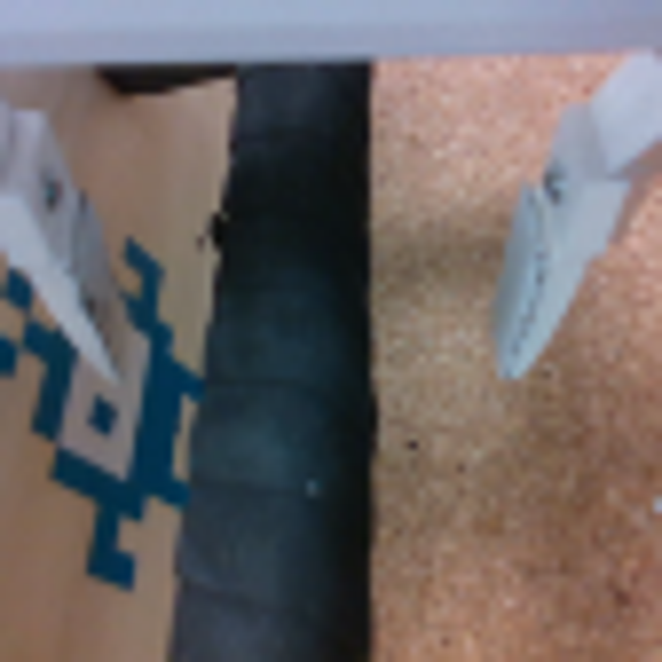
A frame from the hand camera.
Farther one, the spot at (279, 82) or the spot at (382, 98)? spot at (382, 98)
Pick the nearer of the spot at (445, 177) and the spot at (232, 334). spot at (232, 334)
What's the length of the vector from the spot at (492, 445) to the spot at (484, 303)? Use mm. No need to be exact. 56
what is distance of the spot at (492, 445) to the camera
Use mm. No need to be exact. 276
